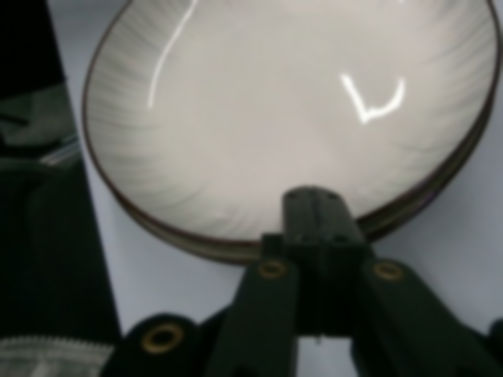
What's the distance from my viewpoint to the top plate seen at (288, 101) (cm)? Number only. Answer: 18.5
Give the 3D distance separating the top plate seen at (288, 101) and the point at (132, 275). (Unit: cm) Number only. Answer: 12.3
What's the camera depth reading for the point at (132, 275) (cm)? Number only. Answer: 17.9
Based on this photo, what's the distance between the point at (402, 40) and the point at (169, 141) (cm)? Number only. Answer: 13.2
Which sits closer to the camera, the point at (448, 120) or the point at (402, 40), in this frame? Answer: point at (448, 120)
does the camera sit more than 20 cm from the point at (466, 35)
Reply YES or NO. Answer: NO.
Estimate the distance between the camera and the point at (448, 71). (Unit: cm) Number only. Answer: 14.2
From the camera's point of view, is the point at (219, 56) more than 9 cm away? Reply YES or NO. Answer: YES.
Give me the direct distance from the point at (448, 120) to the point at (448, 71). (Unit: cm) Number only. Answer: 2.7
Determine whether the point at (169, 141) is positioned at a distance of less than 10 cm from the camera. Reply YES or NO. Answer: NO.
